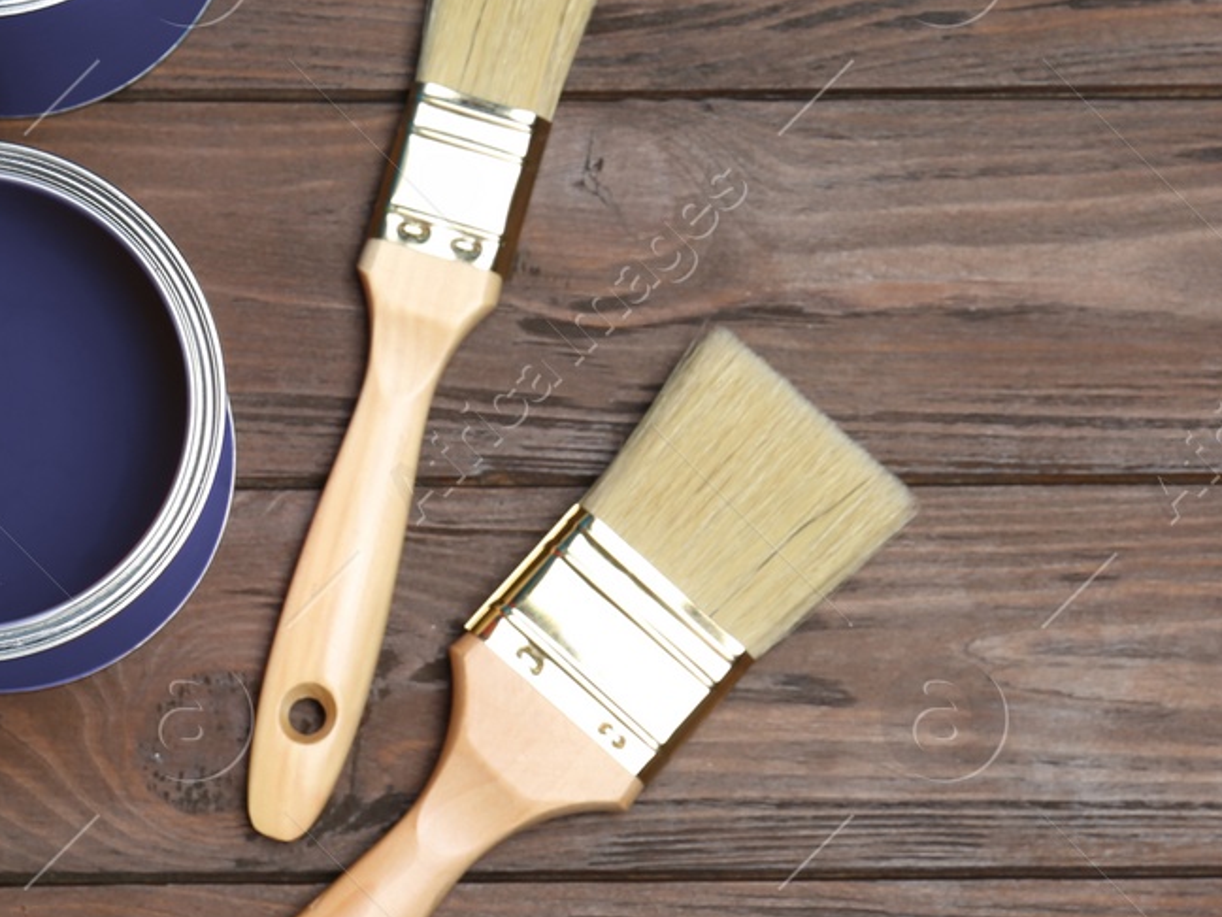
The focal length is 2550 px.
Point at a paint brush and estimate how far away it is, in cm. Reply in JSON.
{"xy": [425, 312], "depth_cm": 57.6}
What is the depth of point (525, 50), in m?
0.581
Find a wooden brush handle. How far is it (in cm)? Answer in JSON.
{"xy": [355, 534], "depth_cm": 57.0}
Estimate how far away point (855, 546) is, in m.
0.572
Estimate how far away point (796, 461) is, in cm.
57.0
